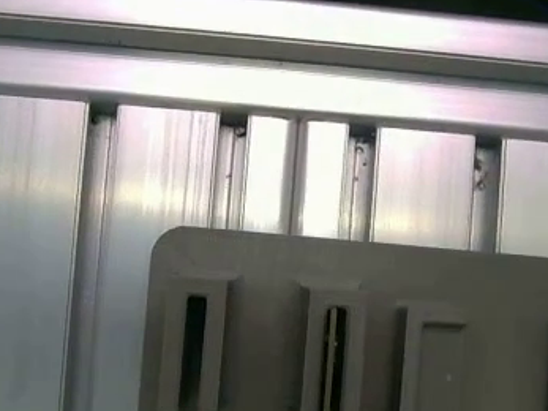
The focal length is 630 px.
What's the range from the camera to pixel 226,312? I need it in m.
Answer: Measured from the camera, pixel 226,312 is 0.161 meters away.
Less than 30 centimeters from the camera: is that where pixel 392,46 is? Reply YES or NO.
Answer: YES
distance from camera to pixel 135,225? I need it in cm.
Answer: In camera coordinates, pixel 135,225 has a depth of 19.0 centimeters.
